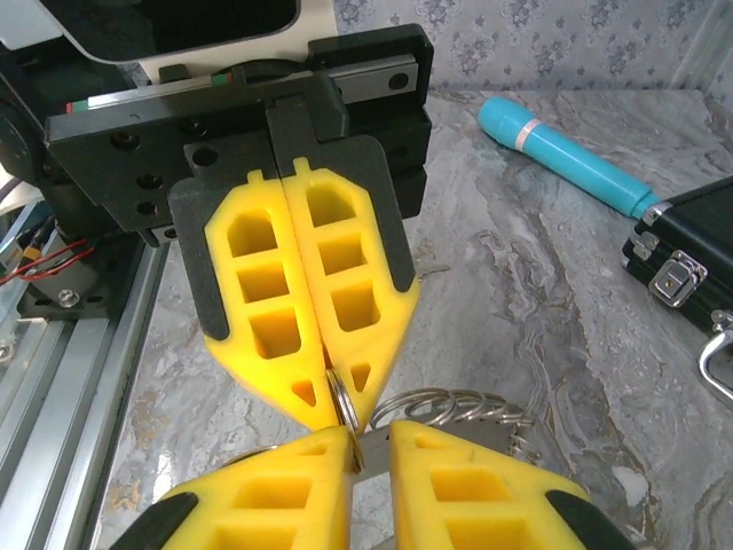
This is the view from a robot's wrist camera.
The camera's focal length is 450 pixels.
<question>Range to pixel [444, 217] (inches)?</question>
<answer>About 16.4 inches</answer>
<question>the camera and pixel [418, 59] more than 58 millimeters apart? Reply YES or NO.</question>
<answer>YES</answer>
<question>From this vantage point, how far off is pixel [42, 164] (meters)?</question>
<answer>About 0.290 meters</answer>
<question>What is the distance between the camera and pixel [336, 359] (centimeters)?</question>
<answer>About 10.1 centimeters</answer>
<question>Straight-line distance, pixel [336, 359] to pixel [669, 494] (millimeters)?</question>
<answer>About 255 millimeters</answer>
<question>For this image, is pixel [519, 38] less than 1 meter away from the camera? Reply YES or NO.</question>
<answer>YES</answer>
